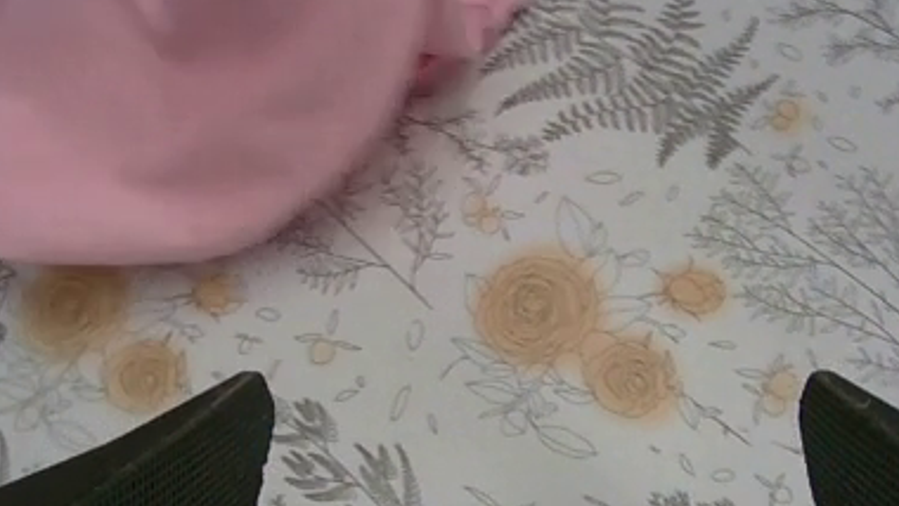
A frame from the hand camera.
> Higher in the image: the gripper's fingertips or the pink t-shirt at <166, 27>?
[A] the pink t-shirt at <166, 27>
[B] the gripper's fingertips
[A] the pink t-shirt at <166, 27>
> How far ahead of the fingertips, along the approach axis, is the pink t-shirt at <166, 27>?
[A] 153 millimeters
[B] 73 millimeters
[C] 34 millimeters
[A] 153 millimeters
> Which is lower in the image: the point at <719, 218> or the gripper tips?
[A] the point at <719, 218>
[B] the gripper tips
[B] the gripper tips
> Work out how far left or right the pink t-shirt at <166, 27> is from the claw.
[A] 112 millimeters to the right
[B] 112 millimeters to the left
[B] 112 millimeters to the left
